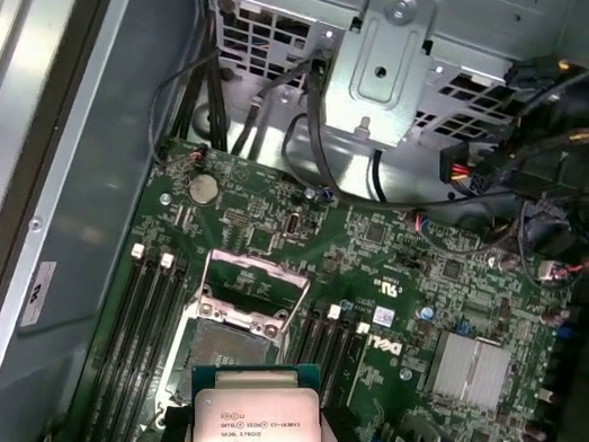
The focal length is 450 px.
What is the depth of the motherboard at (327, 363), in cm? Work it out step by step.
True size ≈ 30.9 cm
Edge pixels: (108, 292), (542, 433)
Size in the image = sqrt((542 - 108)^2 + (433 - 292)^2) = 456 px
Depth = focal length * true size / size in the image = 450 * 30.9 / 456 = 30.5 cm
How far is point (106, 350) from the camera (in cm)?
30.3
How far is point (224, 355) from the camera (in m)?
0.303
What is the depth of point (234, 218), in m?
0.311
